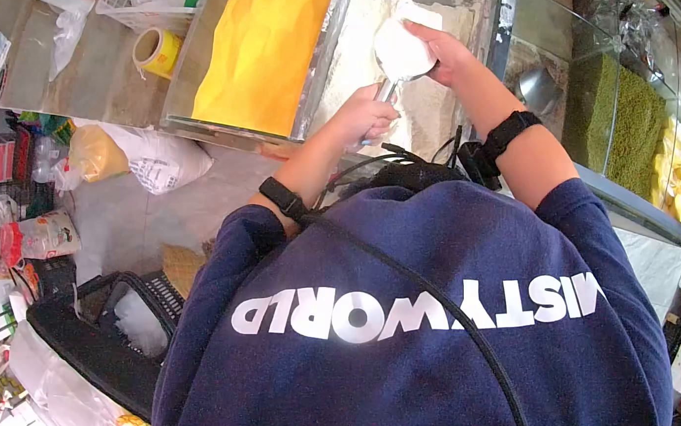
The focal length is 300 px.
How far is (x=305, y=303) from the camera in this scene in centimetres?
17.6

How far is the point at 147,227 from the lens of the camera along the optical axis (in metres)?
1.451

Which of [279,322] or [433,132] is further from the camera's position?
[433,132]

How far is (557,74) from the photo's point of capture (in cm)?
59.8

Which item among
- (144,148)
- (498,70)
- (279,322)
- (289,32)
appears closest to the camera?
(279,322)

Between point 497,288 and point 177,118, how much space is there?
2.031 ft

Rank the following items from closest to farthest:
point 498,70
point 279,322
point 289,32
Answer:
point 279,322 → point 498,70 → point 289,32

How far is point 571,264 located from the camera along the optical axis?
0.169 metres

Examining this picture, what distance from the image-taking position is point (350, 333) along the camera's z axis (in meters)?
0.172

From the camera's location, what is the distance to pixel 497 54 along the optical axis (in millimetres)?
433

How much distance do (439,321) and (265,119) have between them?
53.9 cm

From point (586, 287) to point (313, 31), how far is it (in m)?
0.630

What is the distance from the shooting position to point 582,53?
1.754 feet

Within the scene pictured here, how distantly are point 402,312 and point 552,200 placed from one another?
7.71 inches

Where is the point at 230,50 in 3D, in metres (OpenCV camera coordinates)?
(-0.261, -0.376, 0.600)

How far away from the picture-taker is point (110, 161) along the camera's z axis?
3.736ft

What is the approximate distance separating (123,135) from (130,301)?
2.544ft

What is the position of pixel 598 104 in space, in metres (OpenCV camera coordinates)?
(0.599, -0.255, 0.479)

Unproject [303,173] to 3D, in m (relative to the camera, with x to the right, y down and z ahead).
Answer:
(-0.043, -0.047, 0.353)

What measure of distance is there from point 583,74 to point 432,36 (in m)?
0.575

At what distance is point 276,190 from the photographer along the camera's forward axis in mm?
345

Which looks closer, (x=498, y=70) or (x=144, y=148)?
(x=498, y=70)
